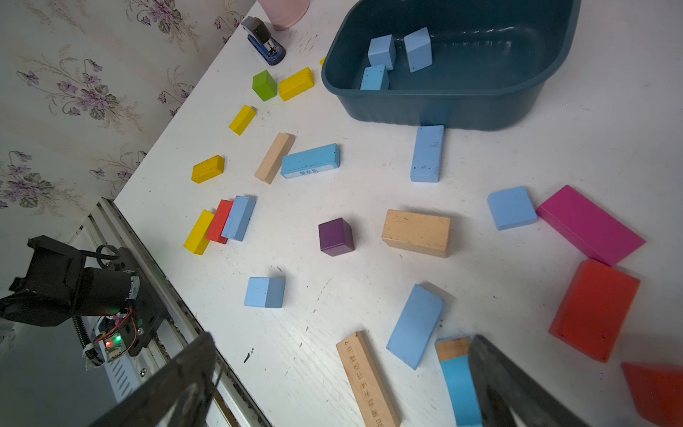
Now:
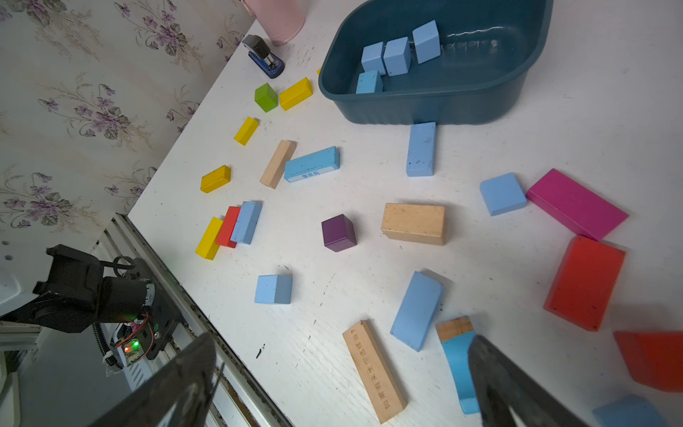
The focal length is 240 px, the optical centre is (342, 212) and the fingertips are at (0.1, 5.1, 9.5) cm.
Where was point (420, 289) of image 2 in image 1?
[420, 303]
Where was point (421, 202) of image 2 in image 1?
[424, 210]
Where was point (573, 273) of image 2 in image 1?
[582, 298]
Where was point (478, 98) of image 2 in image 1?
[491, 103]
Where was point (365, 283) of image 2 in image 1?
[361, 292]
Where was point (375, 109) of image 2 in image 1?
[381, 107]
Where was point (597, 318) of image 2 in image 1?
[606, 349]
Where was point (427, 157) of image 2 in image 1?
[434, 162]
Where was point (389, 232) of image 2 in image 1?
[390, 241]
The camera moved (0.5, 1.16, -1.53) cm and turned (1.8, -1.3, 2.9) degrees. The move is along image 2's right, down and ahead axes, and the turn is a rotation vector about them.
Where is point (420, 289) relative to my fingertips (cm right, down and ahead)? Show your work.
Same point in image 1: (420, 303)
Lens distortion: small
With the camera's turn undone = (420, 303) rotated by (-1.8, 1.3, -2.9) degrees = (432, 308)
Shift in y = 308 - 289 = 19 px
Pixels from centre = 308 - 212 = 96 px
Depth = (focal length * move down - pixels from centre * move ahead) / shift = (240 * 1.16 - 96 * (-1.53)) / 19 = (278.4 - (-146.88)) / 19 = 425.28 / 19 = 22.4 cm
Right of the camera ~ 7.3 cm
Down from the camera ~ 6.7 cm
From the fingertips = (right, down, depth) - fingertips = (7.3, 6.7, 22.4) - (0.1, 5.1, 9.5) = (7.2, 1.6, 12.9) cm
Is that point where the fingertips would close? no
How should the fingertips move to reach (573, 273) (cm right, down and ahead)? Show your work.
Same point in image 1: (582, 298)
Lens distortion: small
With the camera's turn undone = (582, 298) rotated by (-1.8, 1.3, -2.9) degrees = (600, 296)
Shift in x = 600 - 573 = 27 px
Pixels from centre = 600 - 342 = 258 px
Depth = (focal length * move right - pixels from centre * move ahead) / shift = (240 * 0.5 - 258 * (-1.53)) / 27 = (120 - (-394.74)) / 27 = 514.74 / 27 = 19.1 cm
Right of the camera ~ 18.4 cm
Down from the camera ~ 4.5 cm
From the fingertips = (right, down, depth) - fingertips = (18.4, 4.5, 19.1) - (0.1, 5.1, 9.5) = (18.3, -0.6, 9.6) cm
Is that point where the fingertips would close? no
